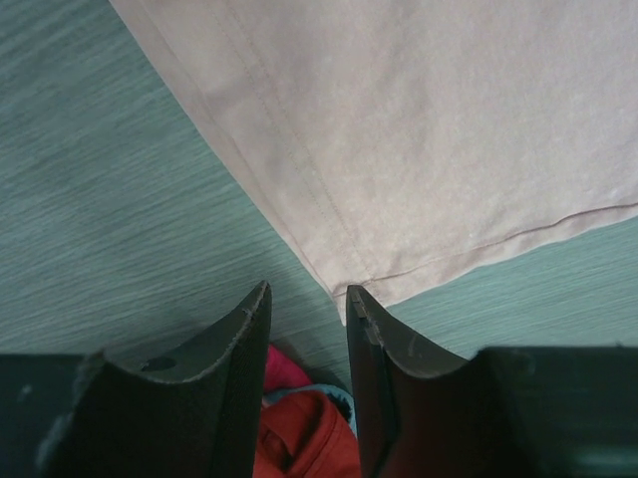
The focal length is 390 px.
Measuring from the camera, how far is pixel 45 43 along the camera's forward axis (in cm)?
14.2

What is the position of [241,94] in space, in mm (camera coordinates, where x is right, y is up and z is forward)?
(-31, 58, 154)

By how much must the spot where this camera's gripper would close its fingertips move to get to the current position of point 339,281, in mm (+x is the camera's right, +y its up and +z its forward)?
(14, -4, 69)

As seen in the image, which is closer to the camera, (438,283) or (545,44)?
(545,44)

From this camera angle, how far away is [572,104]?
159 millimetres

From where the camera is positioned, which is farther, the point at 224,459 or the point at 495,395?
the point at 224,459

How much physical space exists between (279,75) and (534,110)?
0.346ft

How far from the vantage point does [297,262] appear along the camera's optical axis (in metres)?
0.210

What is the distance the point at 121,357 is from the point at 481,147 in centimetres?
25.0

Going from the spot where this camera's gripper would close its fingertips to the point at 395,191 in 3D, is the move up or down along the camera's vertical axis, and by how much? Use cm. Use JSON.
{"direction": "up", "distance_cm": 4.1}

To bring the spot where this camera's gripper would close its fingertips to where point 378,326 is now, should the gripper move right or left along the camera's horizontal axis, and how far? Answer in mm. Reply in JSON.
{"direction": "right", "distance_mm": 18}

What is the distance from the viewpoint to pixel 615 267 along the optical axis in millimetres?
216

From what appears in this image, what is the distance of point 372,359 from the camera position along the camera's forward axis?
8.9 cm

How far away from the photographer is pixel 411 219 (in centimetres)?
19.3

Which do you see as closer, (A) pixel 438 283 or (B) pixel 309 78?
(B) pixel 309 78

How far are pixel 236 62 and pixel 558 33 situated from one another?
0.120 metres

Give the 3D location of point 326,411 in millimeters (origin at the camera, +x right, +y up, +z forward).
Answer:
(4, -92, 211)

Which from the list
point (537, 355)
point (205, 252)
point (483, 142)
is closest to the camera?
point (537, 355)

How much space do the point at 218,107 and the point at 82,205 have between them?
86mm

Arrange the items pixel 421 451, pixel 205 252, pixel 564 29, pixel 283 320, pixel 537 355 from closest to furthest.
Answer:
pixel 537 355
pixel 421 451
pixel 564 29
pixel 205 252
pixel 283 320

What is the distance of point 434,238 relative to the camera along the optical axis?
201 mm

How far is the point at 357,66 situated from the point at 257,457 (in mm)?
174

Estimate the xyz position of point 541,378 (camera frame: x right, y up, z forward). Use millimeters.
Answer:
(19, -12, 33)

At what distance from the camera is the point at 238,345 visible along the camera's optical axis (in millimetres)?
87

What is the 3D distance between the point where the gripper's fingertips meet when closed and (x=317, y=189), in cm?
5.4

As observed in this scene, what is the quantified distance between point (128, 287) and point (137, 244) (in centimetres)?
3.4

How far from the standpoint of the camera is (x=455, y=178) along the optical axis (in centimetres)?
18.0
